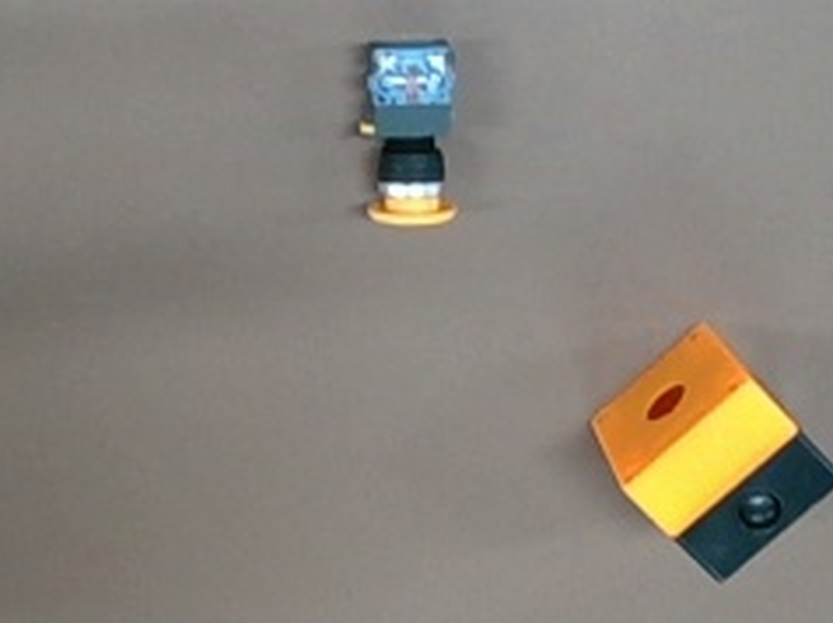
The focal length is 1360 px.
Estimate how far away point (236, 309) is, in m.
0.622
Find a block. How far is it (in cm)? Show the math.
Position in the image: (698, 442)
Edges: (638, 375), (779, 535)
Size in pixels = √((779 − 638)² + (535 − 375)²) = 213 px
Actual size ≈ 9.4 cm
Distance from the camera = focal length × actual size ÷ size in pixels = 1360 × 9.4 ÷ 213 = 60.0 cm
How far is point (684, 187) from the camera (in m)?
0.613
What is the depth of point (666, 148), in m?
0.608
